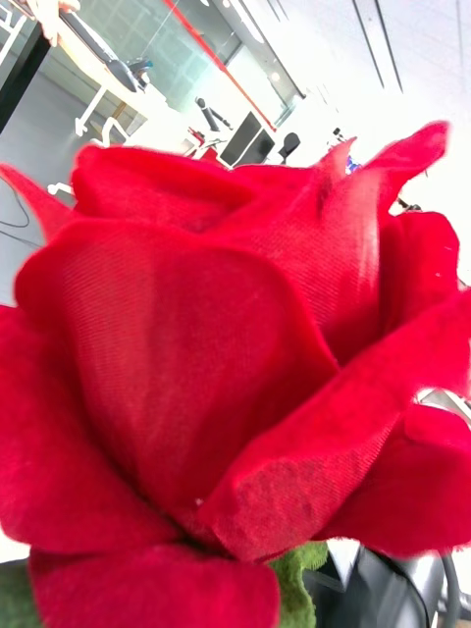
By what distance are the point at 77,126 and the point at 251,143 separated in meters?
2.529

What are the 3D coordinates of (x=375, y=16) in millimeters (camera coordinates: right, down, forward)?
(1146, -2413, 3073)

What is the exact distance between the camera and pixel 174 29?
4.774 metres

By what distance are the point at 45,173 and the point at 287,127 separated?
339.8 cm

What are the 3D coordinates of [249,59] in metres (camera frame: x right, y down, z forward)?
(0.210, -3.283, 4.900)

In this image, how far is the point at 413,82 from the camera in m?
3.400

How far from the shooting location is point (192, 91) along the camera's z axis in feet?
16.629

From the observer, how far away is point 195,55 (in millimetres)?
4893

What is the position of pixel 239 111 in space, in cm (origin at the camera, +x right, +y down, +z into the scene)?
(8.8, -273.7, 515.1)

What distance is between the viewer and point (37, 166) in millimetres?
3004

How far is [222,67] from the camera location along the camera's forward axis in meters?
4.908

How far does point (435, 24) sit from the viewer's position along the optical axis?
2.704m

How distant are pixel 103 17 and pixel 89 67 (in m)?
4.625

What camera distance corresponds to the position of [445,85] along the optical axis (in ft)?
10.280

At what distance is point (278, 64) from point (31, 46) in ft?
15.447

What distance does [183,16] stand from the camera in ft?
15.339
